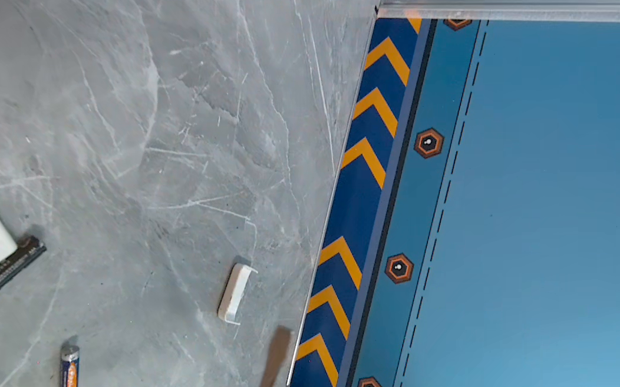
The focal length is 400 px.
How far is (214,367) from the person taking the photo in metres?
0.390

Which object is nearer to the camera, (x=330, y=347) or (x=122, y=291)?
(x=122, y=291)

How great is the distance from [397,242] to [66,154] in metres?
0.538

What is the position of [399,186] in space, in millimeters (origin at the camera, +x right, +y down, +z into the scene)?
(145, -8, 674)

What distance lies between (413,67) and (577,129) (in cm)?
25.3

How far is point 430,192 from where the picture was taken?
654 mm

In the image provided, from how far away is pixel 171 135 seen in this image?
0.282 metres

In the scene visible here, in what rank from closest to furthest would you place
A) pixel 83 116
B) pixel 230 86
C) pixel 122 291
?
pixel 83 116, pixel 122 291, pixel 230 86

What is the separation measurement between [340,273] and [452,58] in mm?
377

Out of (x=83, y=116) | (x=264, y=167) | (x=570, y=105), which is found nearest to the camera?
(x=83, y=116)

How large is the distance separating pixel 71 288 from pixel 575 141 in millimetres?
644

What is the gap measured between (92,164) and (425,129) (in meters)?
0.550

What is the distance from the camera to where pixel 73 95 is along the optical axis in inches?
8.28

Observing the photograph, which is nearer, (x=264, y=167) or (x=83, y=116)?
(x=83, y=116)

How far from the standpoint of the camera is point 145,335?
0.290 metres

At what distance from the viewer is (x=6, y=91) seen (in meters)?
0.180

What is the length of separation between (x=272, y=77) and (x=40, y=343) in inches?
11.09

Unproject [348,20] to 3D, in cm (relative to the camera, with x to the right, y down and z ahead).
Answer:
(4.7, -20.6, 53.1)

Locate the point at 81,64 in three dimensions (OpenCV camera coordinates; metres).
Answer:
(-0.125, -0.065, 0.211)

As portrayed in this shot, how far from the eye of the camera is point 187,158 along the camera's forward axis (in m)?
0.300

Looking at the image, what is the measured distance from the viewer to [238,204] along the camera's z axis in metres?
0.375

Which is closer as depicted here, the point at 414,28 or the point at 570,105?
the point at 570,105

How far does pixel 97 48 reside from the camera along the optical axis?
0.219 meters
